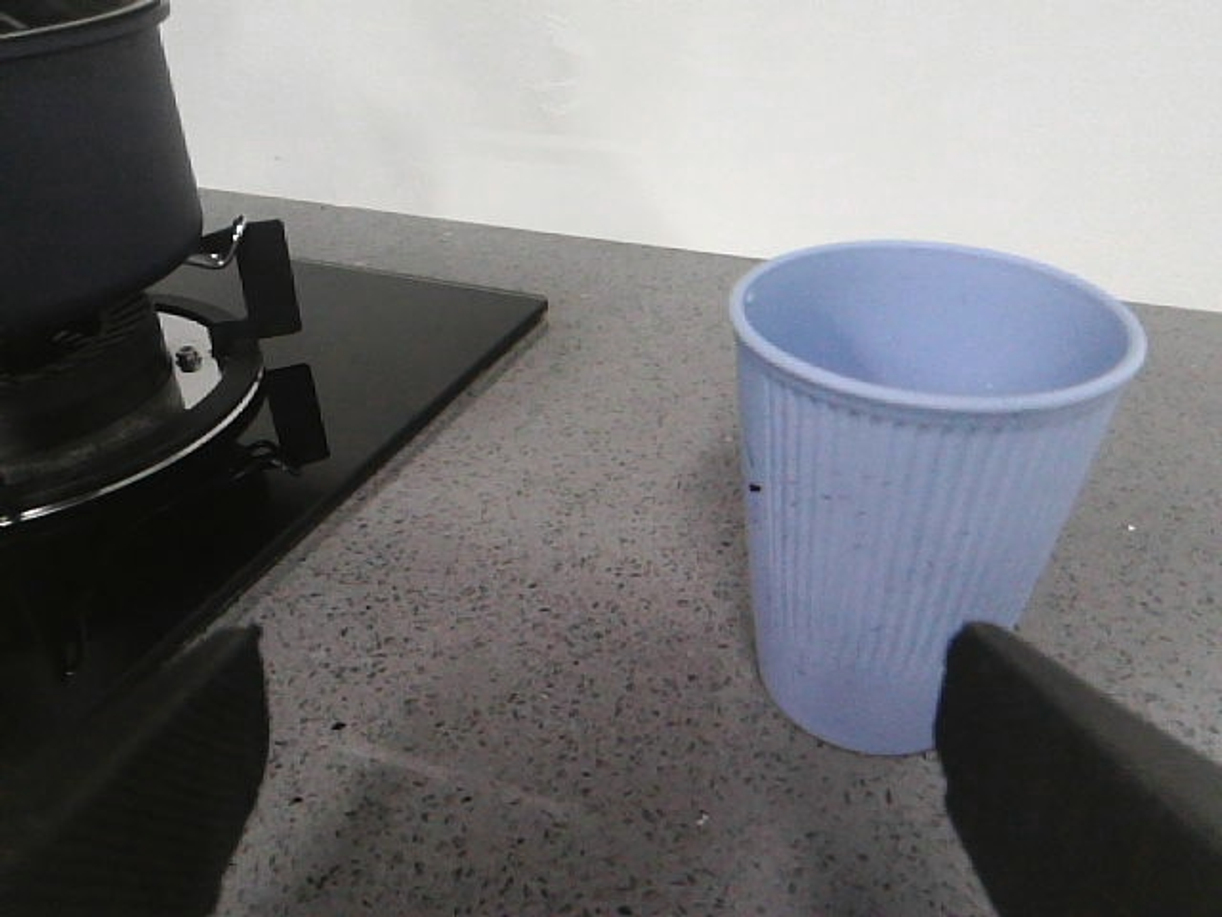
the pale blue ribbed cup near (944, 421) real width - 7.2 centimeters.
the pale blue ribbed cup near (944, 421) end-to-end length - 12.2 centimeters.
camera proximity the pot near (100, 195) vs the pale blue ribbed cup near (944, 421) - The pale blue ribbed cup.
